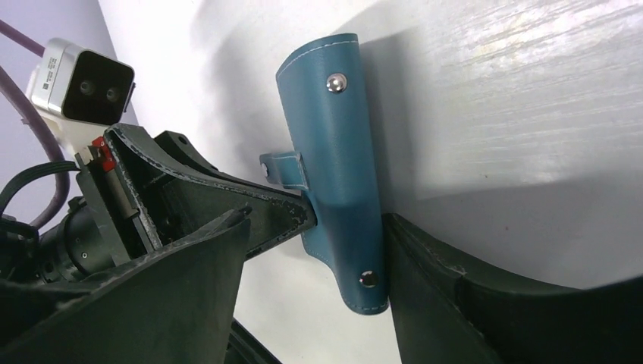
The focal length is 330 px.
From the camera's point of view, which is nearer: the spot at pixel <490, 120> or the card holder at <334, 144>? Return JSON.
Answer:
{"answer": "spot at pixel <490, 120>"}
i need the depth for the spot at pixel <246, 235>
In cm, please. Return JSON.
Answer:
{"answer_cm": 14.6}
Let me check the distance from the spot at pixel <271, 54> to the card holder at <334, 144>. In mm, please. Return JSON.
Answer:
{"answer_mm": 96}
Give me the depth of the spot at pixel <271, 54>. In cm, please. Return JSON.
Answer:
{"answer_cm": 19.0}
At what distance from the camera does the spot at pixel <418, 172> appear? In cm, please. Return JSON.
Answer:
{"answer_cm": 13.1}
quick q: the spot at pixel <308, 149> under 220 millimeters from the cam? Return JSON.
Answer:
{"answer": true}
